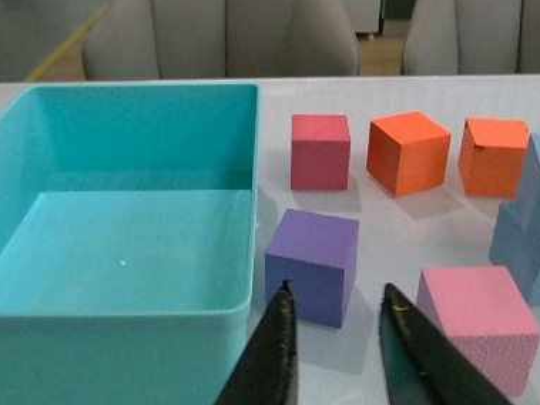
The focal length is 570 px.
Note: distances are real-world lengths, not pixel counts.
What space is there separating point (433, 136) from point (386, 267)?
0.490 feet

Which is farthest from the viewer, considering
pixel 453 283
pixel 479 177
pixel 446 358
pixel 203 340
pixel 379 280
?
pixel 479 177

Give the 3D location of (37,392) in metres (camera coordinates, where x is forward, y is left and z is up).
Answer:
(0.351, 0.141, -0.115)

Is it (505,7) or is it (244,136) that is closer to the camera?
(244,136)

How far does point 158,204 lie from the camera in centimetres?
57.7

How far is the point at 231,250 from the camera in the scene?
1.697 feet

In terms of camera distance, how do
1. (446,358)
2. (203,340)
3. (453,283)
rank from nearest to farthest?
(446,358) → (203,340) → (453,283)

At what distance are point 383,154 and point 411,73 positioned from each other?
429mm

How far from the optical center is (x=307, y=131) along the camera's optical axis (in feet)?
1.88

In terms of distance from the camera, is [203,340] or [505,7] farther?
[505,7]

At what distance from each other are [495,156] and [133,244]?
355 mm

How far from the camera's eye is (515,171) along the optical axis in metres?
0.56

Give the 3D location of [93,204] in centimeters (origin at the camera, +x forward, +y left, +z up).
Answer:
(57.7, 17.9, -0.2)

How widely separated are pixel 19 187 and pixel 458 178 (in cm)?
44.8

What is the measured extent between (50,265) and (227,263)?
0.15 m

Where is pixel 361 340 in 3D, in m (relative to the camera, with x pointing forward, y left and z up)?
(0.429, -0.068, -0.101)

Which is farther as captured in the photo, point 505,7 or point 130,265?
point 505,7

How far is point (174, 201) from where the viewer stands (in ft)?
1.90

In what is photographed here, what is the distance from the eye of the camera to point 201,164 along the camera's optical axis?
61.5cm

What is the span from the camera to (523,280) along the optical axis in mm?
450

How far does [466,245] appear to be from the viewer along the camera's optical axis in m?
0.52

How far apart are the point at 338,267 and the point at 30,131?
353mm

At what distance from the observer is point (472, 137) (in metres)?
0.56
